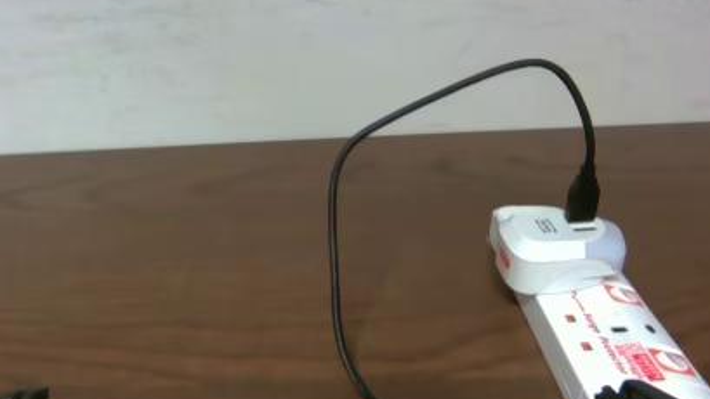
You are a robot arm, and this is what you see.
> What is the distance between the camera and the point at 346,396? Write numbers in words.
Three hundred six millimetres
> Which is nearer to the camera, would you say: the point at 259,209 or the point at 467,280?
The point at 467,280
> In this picture, how far from the camera is the point at 504,188? Write numbers in words.
Five hundred seventeen millimetres
